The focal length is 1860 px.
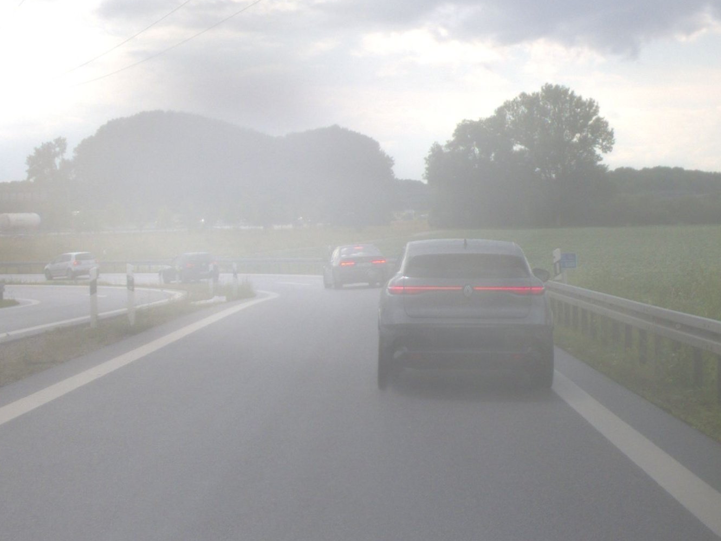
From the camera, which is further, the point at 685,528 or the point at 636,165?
the point at 636,165

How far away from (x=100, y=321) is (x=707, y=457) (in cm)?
2103

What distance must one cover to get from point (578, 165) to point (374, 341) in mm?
23038

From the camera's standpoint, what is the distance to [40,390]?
18.2 m

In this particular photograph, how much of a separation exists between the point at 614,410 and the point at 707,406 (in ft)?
3.22

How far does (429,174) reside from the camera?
683 inches

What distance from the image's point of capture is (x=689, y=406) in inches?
673

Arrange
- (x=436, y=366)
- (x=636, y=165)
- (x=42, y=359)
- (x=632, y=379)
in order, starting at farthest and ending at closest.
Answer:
1. (x=636, y=165)
2. (x=42, y=359)
3. (x=632, y=379)
4. (x=436, y=366)

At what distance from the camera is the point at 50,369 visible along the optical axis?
2151 cm

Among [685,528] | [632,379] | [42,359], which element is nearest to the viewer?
[685,528]

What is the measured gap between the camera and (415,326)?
17366 millimetres

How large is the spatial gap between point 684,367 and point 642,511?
31.4 ft

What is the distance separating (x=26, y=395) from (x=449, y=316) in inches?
157

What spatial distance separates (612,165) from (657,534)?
3069 cm

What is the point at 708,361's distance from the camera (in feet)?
62.1

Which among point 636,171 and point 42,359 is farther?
point 636,171

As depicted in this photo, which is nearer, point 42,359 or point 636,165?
point 42,359

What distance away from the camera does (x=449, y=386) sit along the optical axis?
1730 centimetres

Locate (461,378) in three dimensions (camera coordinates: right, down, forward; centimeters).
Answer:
(94, 100, 1732)

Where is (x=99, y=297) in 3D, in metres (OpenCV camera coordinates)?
(-4.54, 0.47, 32.51)

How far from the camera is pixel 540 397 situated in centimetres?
1727

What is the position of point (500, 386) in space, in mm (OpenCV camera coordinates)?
(1305, 1072, 17277)

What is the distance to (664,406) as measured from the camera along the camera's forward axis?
17.0 metres
